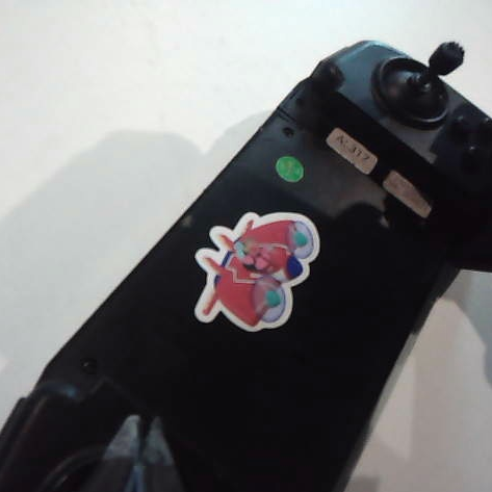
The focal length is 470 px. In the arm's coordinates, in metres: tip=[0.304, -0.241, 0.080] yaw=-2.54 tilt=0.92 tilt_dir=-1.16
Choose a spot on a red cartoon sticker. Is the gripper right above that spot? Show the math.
Red cartoon sticker: at (255, 268)
Where the gripper would land: (113, 441)
Gap right in the image ≈ 0.034 m
Gap up in the image ≈ 0.048 m
Image right, in the arm's axes = (cos(yaw), sin(yaw)) = (cos(-2.54), sin(-2.54)) = (-0.824, -0.566)
Image up, in the arm's axes = (-sin(yaw), cos(yaw)) = (0.566, -0.824)
Move = gap right × image right + gap up × image up = 0.034 × (-0.824, -0.566) + 0.048 × (0.566, -0.824) = (-0.001, -0.059) m
Target = tip + move = (0.304, -0.241) + (-0.001, -0.059) = (0.303, -0.300) m
Length of the move = √((-0.001)² + (-0.059)²) = 0.059 m
Lined up (within 0.02 m)? 0.059 ≥ 0.02, so no
